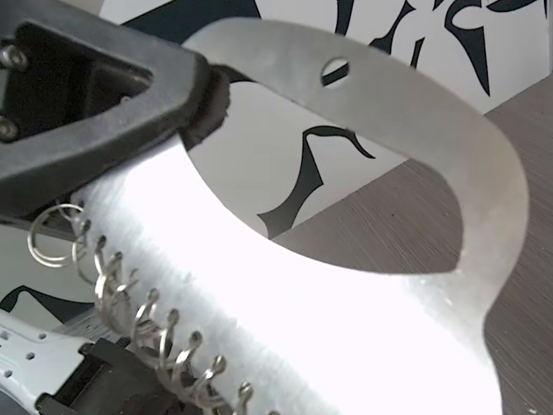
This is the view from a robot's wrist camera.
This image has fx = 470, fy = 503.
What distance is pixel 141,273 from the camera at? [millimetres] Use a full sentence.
The range from the camera to pixel 141,273 is 136 mm.

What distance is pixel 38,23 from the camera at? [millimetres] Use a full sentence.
The range from the camera to pixel 38,23 is 166 mm.

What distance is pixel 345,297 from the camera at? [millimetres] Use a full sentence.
The range from the camera to pixel 345,297 is 101 mm.

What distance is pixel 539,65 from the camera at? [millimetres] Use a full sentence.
The range from the camera to pixel 539,65 is 795 mm.

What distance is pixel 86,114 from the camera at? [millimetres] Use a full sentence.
The range from the camera to pixel 86,114 is 178 mm.

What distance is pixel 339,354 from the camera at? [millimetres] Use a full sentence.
The range from the camera to pixel 339,354 is 97 mm.

